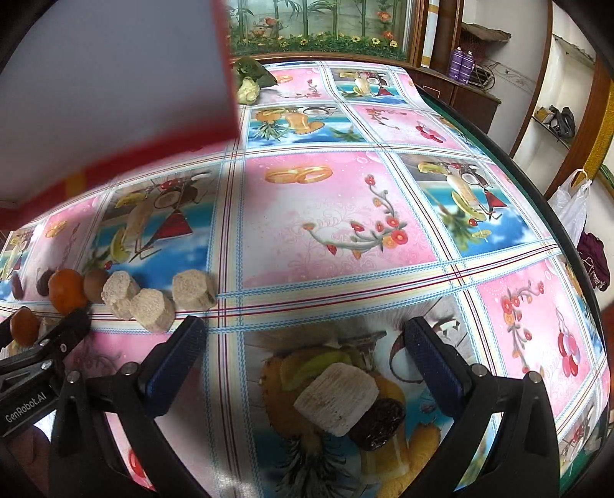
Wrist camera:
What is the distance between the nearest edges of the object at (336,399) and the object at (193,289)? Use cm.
6.5
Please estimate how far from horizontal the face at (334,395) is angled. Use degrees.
7
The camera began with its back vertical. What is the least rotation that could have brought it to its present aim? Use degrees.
54
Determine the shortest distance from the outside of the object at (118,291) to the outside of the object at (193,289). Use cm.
2.7
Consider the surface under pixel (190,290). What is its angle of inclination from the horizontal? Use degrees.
8
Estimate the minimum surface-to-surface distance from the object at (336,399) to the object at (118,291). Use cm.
10.2
